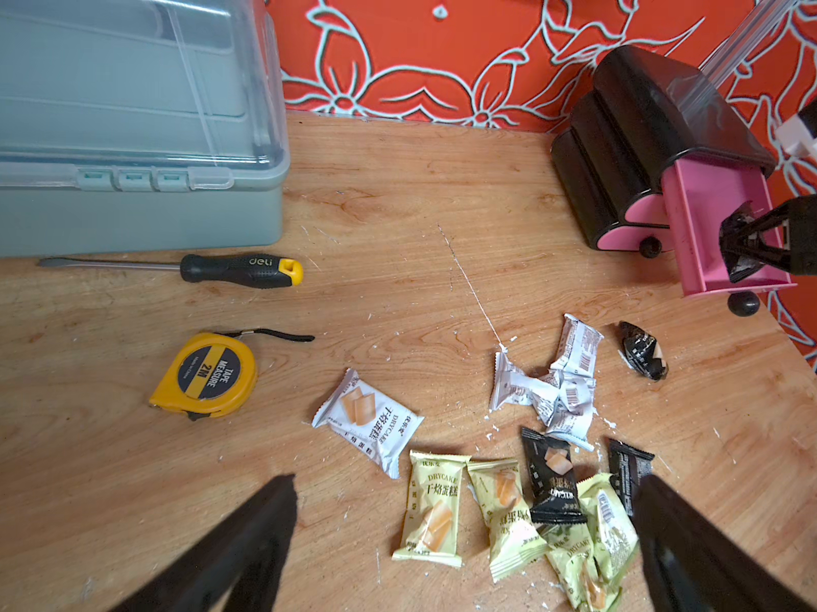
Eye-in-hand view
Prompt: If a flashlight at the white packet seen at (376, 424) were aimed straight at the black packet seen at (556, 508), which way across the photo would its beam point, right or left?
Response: right

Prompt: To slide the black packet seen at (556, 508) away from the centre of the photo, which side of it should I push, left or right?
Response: left

